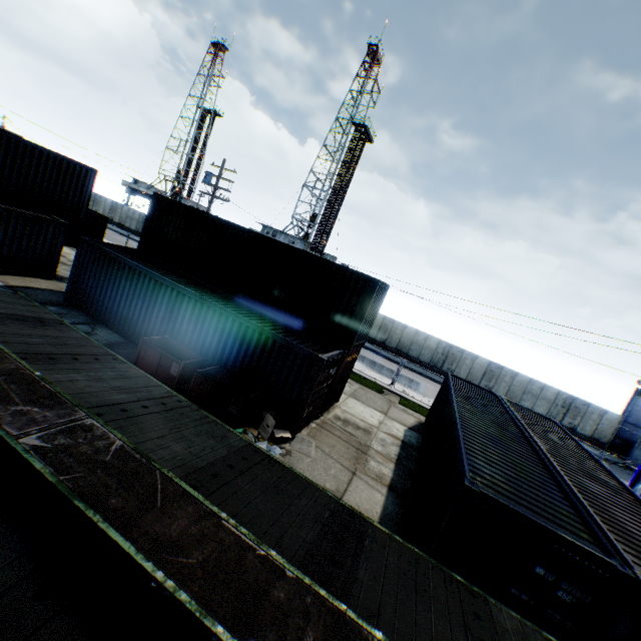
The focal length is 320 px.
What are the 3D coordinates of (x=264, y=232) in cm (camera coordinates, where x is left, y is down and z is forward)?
(743, -1171, 4281)

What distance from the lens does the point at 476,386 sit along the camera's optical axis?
16.6m

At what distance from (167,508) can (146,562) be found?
362 millimetres

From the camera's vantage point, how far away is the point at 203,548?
1835mm

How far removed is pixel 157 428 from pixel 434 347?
107 ft

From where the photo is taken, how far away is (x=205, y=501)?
7.02 feet

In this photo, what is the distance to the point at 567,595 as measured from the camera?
5.28 m

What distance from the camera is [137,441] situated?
271 centimetres

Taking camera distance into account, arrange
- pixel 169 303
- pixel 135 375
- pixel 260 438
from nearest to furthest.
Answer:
1. pixel 135 375
2. pixel 260 438
3. pixel 169 303

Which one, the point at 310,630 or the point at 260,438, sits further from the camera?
the point at 260,438

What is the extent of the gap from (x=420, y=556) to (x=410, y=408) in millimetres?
16737

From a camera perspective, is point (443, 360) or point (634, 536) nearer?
point (634, 536)

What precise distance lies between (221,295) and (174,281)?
192 cm

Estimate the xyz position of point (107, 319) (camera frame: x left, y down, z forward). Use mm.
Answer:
(8960, -21, 13492)

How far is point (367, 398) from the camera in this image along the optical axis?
17500 mm

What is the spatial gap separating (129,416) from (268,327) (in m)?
8.77

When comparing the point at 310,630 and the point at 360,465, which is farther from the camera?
the point at 360,465

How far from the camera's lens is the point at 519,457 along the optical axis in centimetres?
866

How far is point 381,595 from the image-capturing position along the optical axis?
2242 mm

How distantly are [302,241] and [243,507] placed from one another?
40.6m

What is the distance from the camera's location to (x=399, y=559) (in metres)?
2.72

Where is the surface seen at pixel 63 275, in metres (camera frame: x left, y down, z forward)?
(14.05, -2.44, 17.53)

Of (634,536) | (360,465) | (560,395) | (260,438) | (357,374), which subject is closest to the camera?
(634,536)
